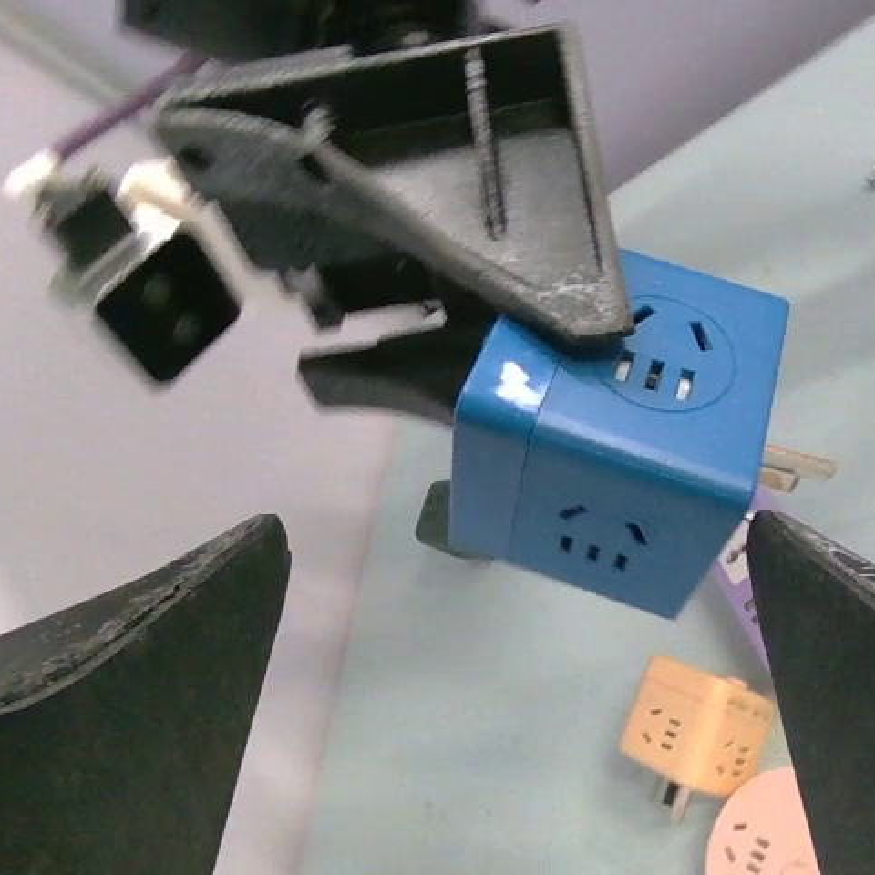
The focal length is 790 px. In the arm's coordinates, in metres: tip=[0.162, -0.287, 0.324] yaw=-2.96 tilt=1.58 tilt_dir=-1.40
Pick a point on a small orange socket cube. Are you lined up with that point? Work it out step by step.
Small orange socket cube: pixel (689, 720)
Where the gripper would land if lowered vertically: (667, 616)
Gap right in the picture ≈ -0.131 m, ignoring height (the point only appears right of the landing spot because of the viewpoint)
Gap up in the picture ≈ 0.066 m, ignoring height (the point only appears below the landing spot because of the viewpoint)
Picture right, in the arm's axes = (cos(yaw), sin(yaw)) = (cos(-2.96), sin(-2.96)) = (-0.984, -0.181)
Picture up, in the arm's axes = (-sin(yaw), cos(yaw)) = (0.181, -0.984)
Move = gap right × picture right + gap up × picture up = -0.131 × (-0.984, -0.181) + 0.066 × (0.181, -0.984) = (0.141, -0.041) m
Goal = tip + move = (0.162, -0.287) + (0.141, -0.041) = (0.303, -0.328) m
Length of the move = √(0.141² + (-0.041)²) = 0.147 m
Lined up (within 0.02 m)? 0.147 ≥ 0.02, so no
